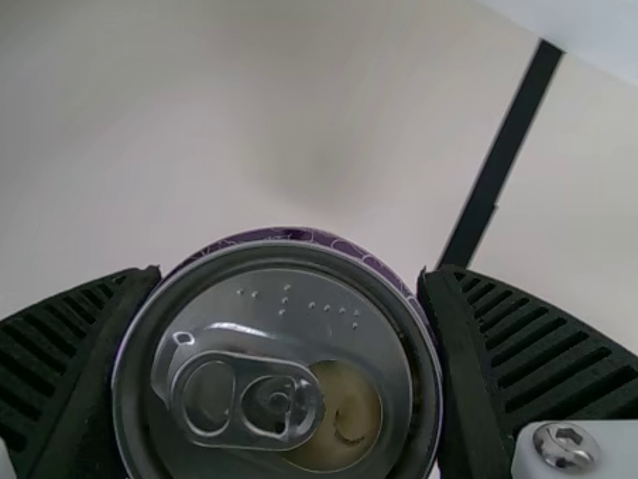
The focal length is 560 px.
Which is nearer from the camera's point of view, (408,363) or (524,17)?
(408,363)

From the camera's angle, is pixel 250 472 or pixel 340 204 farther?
pixel 340 204

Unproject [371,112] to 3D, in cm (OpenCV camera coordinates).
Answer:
(3.3, -8.0, 35.0)

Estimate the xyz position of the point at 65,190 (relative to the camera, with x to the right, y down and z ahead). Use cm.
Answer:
(-15.2, -3.0, 33.5)

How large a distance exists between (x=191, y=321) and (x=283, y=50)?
0.288 m

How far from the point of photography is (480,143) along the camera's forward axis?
353 mm

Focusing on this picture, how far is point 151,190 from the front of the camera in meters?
0.338

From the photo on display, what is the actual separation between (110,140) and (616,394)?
1.058 ft

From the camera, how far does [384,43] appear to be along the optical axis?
353mm

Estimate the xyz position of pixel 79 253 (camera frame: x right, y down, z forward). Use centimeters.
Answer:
(-14.2, 0.8, 33.2)

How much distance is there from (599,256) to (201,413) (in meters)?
0.331

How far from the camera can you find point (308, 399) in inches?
3.37

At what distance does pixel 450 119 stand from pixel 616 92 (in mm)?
114

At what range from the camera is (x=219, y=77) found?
1.134 ft

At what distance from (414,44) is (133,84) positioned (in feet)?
0.582

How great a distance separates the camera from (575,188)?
0.354 metres

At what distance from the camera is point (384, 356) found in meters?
0.092

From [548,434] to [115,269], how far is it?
307mm

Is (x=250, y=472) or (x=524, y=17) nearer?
(x=250, y=472)

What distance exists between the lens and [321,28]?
35.2 cm

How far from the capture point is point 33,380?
8.4 cm
